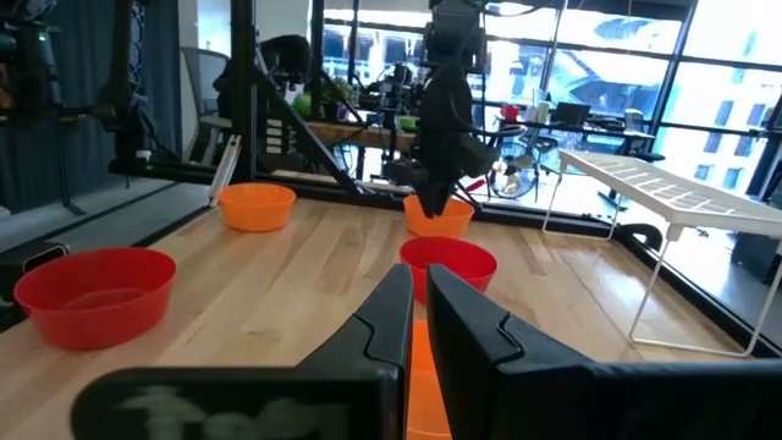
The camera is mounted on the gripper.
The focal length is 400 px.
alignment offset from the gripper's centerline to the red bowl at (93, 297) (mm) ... left 305; down 155
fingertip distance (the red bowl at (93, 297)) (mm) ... 419
